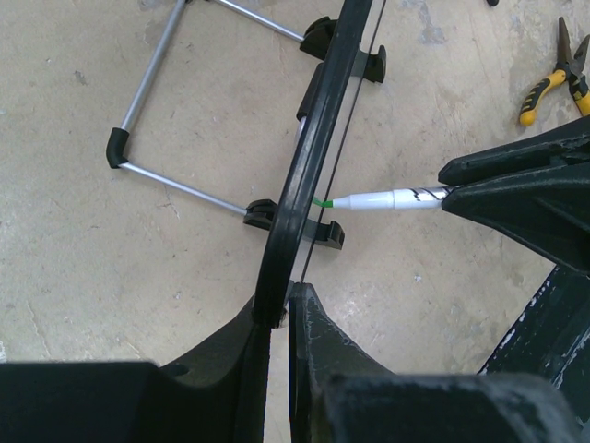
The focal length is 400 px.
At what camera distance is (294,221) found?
106mm

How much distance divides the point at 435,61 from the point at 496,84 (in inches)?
2.82

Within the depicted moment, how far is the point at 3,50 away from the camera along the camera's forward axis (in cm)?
25.9

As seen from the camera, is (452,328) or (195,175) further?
(452,328)

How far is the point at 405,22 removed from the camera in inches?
14.15

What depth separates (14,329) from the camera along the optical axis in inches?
9.32

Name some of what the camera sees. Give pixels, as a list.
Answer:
- wire stand (179, 182)

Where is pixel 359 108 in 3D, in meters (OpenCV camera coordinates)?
(0.055, -0.094, 0.331)

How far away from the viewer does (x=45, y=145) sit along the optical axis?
0.26 m

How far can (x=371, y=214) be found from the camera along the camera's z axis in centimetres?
31.9

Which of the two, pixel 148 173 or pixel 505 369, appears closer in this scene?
pixel 148 173

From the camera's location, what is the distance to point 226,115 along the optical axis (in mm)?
296

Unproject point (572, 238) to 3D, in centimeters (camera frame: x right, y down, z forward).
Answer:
(12.9, 0.8, 17.8)

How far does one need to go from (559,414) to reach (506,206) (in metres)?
0.16

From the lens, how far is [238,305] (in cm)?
27.7

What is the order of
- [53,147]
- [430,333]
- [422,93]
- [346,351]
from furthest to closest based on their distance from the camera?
[422,93] > [430,333] > [53,147] > [346,351]

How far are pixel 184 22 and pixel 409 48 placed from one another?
196 millimetres

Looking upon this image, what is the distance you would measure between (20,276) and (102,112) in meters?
0.12
